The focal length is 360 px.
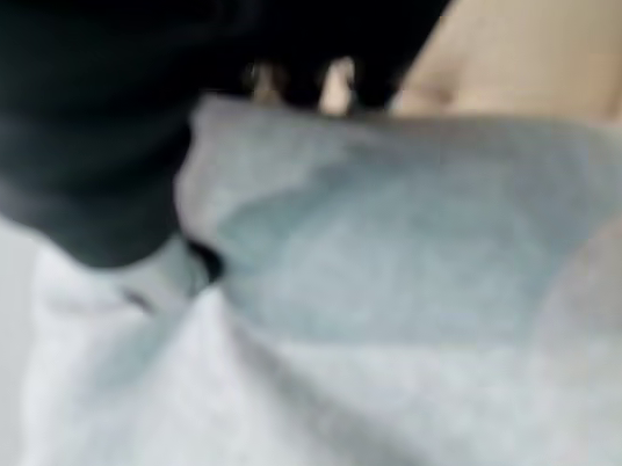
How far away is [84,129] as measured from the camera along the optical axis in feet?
0.195

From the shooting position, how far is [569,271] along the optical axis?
0.105 m

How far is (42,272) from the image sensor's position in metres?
0.108

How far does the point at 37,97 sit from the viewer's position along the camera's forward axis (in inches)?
2.06

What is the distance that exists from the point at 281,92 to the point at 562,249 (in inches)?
4.00

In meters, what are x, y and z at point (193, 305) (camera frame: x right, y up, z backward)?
(-0.036, -0.022, -0.109)

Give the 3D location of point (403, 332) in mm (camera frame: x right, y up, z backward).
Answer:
(25, -27, -103)

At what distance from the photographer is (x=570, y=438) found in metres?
0.106

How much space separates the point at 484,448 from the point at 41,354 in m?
0.132

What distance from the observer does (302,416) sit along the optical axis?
101mm

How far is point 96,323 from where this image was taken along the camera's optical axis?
11.0 centimetres

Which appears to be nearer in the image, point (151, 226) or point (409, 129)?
point (151, 226)

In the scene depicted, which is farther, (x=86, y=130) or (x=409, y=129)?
(x=409, y=129)

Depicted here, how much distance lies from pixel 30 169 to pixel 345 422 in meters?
0.095

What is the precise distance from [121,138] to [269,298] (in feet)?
0.191

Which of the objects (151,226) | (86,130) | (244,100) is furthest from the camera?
(244,100)

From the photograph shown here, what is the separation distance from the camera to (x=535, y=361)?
0.310 ft

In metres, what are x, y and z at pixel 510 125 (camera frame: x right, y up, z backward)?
(0.063, 0.034, -0.125)

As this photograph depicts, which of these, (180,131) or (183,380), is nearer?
(180,131)

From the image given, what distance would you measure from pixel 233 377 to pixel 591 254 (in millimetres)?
103

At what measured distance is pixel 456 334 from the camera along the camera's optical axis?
0.098m

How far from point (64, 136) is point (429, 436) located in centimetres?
10.8

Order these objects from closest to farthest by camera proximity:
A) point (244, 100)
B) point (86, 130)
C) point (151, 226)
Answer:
1. point (86, 130)
2. point (151, 226)
3. point (244, 100)
